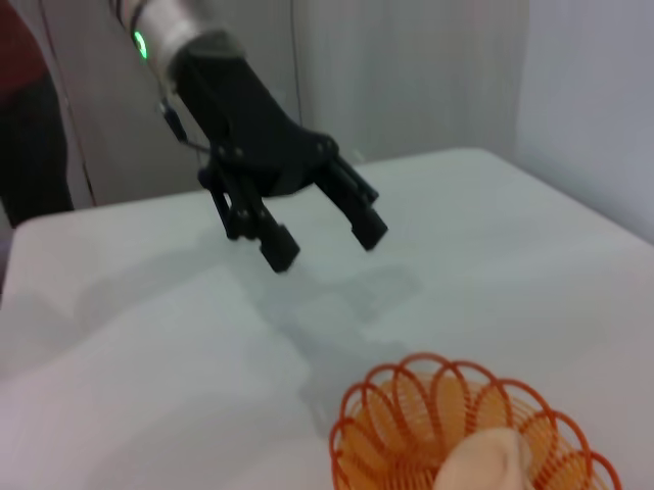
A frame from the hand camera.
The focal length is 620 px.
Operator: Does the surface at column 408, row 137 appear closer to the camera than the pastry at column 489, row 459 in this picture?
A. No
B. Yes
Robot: A
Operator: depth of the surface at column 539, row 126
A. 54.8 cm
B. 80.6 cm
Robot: B
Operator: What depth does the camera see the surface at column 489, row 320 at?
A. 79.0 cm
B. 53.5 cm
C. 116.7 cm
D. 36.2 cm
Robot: B
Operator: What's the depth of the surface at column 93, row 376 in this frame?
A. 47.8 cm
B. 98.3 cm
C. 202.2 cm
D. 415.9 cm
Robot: A
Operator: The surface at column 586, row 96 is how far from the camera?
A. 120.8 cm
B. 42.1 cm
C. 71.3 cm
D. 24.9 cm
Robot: C
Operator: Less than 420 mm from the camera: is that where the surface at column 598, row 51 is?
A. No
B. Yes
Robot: A
